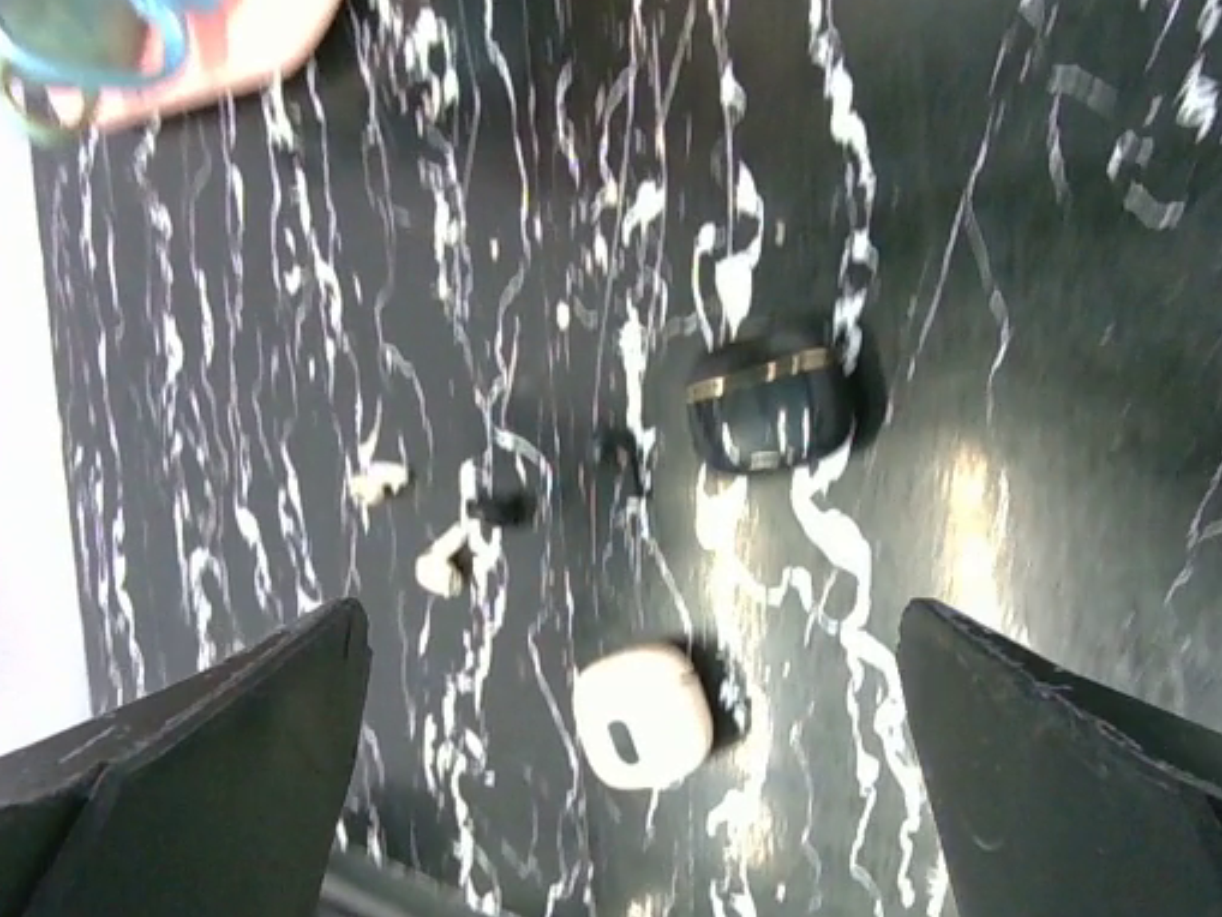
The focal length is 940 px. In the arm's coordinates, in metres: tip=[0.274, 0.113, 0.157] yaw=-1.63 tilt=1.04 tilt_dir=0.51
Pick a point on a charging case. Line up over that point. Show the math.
Charging case: pixel (639, 702)
Spot straight below the gripper: (992, 537)
Error right in the image: about -0.111 m
Error up in the image: about -0.061 m
Image right, in the arm's axes = (cos(yaw), sin(yaw)) = (cos(-1.63), sin(-1.63)) = (-0.059, -0.998)
Image up, in the arm's axes = (-sin(yaw), cos(yaw)) = (0.998, -0.059)
Move = error right * image right + error up * image up = -0.111 * (-0.059, -0.998) + (-0.061) * (0.998, -0.059) = (-0.054, 0.114) m
New position = tip + move = (0.274, 0.113) + (-0.054, 0.114) = (0.220, 0.227) m
Distance to move = sqrt((-0.054)^2 + 0.114^2) = 0.126 m
Already lined up (within 0.02 m)? 0.126 >= 0.02, so no
